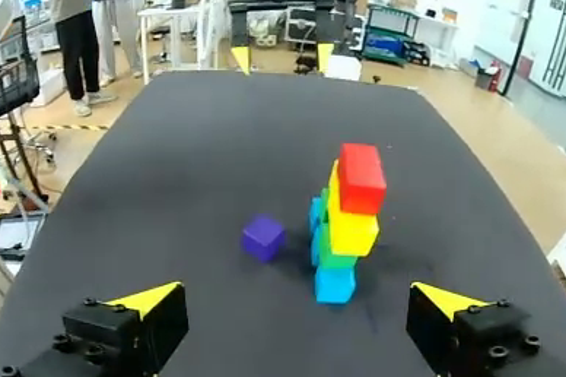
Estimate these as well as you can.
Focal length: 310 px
how far and which way, in camera directions (left/right, up/down, forward/back), is the blue cube located at [336, 284] from the yellow cube located at [352, 233]?
Left by 0.9 cm, down by 5.1 cm, forward by 2.8 cm.
To bring the purple cube located at [264, 234] to the red cube located at [362, 181], should the robot move it toward the left or the right side of the image?
Right.
Hey, can you tell me if the purple cube located at [264, 234] is narrower than 2 cm?
No.
For the red cube located at [362, 181] to reach the blue cube located at [336, 284], which vertical direction in the image does it need to move?
Down.
